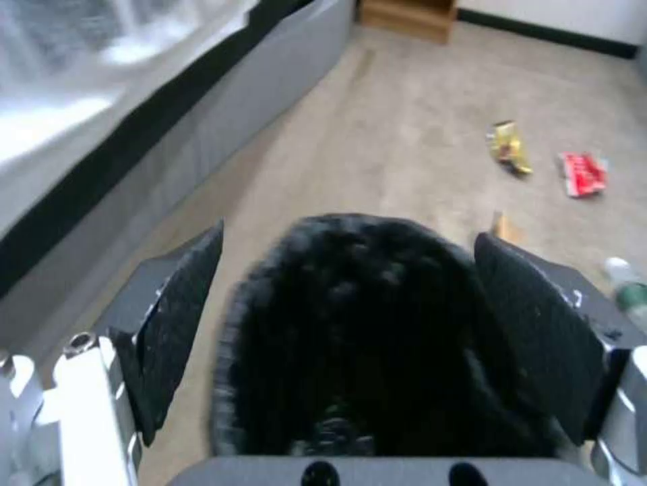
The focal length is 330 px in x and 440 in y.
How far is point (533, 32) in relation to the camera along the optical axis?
1.571 metres

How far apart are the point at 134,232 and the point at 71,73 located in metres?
0.344

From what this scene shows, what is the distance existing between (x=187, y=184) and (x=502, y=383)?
0.660 m

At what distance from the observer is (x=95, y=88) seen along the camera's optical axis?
1.114 feet

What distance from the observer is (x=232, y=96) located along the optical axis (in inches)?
30.05

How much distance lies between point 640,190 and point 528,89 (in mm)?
475

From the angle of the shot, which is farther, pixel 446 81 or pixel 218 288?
pixel 446 81

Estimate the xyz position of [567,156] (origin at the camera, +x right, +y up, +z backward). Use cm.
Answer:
(70.1, 18.1, -92.8)

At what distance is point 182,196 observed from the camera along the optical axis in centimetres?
72.0

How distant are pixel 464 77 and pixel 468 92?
0.101m

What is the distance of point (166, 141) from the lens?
616 mm

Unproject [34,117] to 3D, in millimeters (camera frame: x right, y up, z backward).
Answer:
(-255, 81, -284)

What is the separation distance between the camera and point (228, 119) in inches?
30.54

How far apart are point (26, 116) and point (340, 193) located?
597mm

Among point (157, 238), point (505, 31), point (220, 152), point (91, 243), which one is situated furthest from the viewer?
point (505, 31)

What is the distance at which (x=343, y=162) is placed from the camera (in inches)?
34.21

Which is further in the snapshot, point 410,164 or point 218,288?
point 410,164

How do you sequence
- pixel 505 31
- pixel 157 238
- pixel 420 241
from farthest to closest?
pixel 505 31
pixel 157 238
pixel 420 241

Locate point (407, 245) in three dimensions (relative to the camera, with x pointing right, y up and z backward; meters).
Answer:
(0.082, -0.003, -0.317)

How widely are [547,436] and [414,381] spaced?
0.139 meters

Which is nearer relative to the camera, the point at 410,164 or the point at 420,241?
the point at 420,241

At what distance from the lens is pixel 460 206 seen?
80.3 centimetres

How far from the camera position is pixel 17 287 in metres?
0.434
